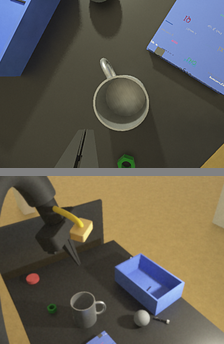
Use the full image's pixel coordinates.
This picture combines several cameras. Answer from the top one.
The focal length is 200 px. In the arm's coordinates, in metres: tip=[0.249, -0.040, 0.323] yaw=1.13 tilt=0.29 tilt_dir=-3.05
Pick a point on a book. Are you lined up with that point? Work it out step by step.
Book: at (216, 37)
Where the gripper would land: (119, 96)
Error right in the image ≈ 0.163 m
Error up in the image ≈ 0.106 m
Image right, in the arm's axes = (cos(yaw), sin(yaw)) = (cos(1.13), sin(1.13)) = (0.427, 0.904)
Image up, in the arm's axes = (-sin(yaw), cos(yaw)) = (-0.904, 0.427)
Move = error right × image right + error up × image up = 0.163 × (0.427, 0.904) + 0.106 × (-0.904, 0.427) = (-0.026, 0.193) m
New position = tip + move = (0.249, -0.040) + (-0.026, 0.193) = (0.223, 0.153) m
Length of the move = √((-0.026)² + 0.193²) = 0.195 m
Lined up (within 0.02 m)? 0.195 ≥ 0.02, so no
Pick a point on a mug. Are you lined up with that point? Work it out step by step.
Mug: at (120, 100)
Where the gripper would land: (119, 96)
Error right in the image ≈ 0.001 m
Error up in the image ≈ -0.009 m
Image right, in the arm's axes = (cos(yaw), sin(yaw)) = (cos(1.13), sin(1.13)) = (0.427, 0.904)
Image up, in the arm's axes = (-sin(yaw), cos(yaw)) = (-0.904, 0.427)
Move = error right × image right + error up × image up = 0.001 × (0.427, 0.904) + (-0.009) × (-0.904, 0.427) = (0.009, -0.003) m
New position = tip + move = (0.249, -0.040) + (0.009, -0.003) = (0.258, -0.043) m
Length of the move = √(0.009² + (-0.003)²) = 0.009 m
Lined up (within 0.02 m)? 0.009 < 0.02, so yes
